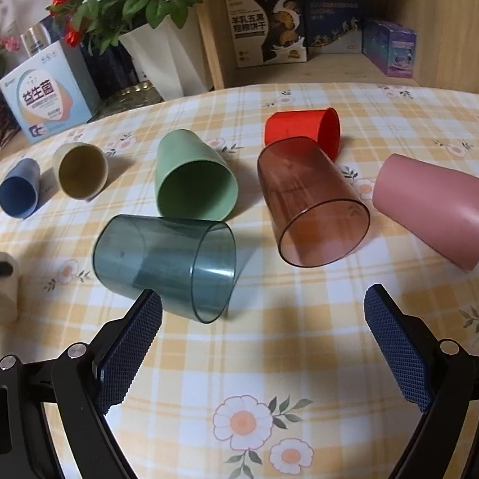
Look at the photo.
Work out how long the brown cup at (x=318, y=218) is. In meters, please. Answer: About 0.106m
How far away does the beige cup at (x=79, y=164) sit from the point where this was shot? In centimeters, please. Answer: About 29.4cm
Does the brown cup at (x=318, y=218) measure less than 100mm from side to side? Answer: Yep
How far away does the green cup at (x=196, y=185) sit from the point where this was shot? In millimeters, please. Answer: About 271mm
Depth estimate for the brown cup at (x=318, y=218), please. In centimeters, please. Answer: About 20.4cm
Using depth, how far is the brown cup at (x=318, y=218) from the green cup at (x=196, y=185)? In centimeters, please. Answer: About 13.0cm
